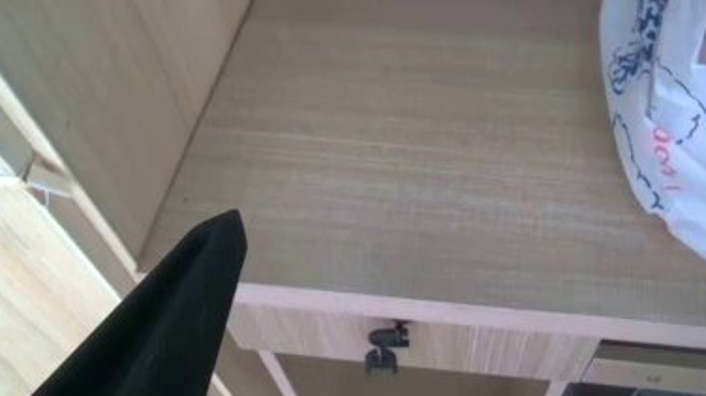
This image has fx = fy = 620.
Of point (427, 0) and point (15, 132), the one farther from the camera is point (427, 0).
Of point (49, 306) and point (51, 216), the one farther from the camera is point (49, 306).
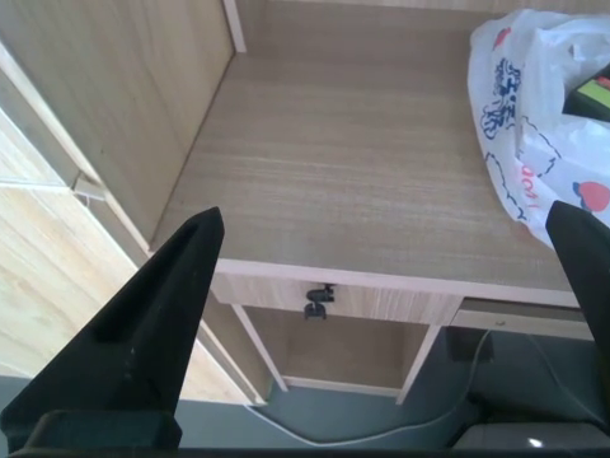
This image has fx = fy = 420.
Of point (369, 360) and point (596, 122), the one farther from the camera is point (369, 360).
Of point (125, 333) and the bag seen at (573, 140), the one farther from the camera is the bag seen at (573, 140).
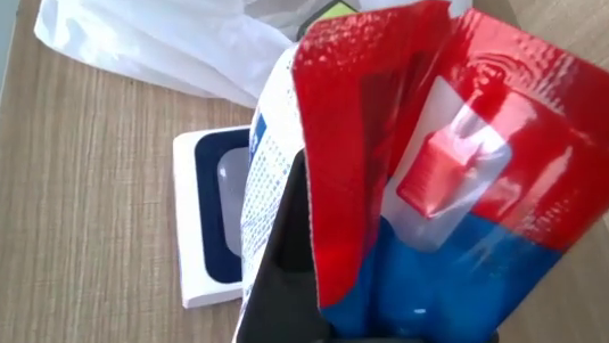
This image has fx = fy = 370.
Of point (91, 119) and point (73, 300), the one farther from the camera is point (91, 119).
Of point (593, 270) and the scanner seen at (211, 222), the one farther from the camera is point (593, 270).
